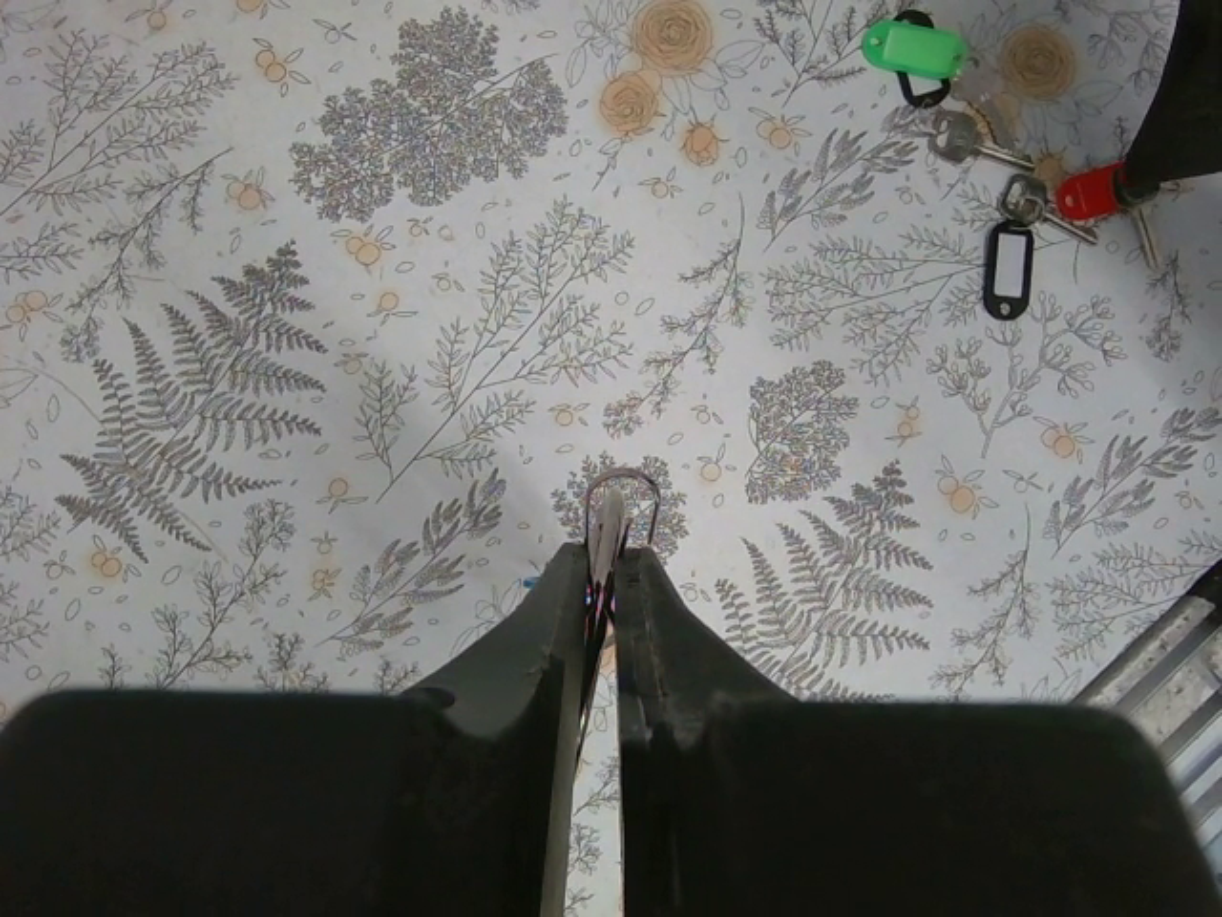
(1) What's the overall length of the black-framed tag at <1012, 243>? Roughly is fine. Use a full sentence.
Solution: Judging from the image, the black-framed tag at <1012, 243> is about 49 mm long.
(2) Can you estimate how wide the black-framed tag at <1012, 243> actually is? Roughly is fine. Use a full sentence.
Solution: A gripper closing on the black-framed tag at <1012, 243> needs an opening of about 23 mm.
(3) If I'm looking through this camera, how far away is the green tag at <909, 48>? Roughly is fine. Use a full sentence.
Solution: Looking through the camera, the green tag at <909, 48> is about 353 mm away.
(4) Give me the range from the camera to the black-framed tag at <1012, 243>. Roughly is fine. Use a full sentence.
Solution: From the viewpoint of this photo, the black-framed tag at <1012, 243> is 356 mm away.
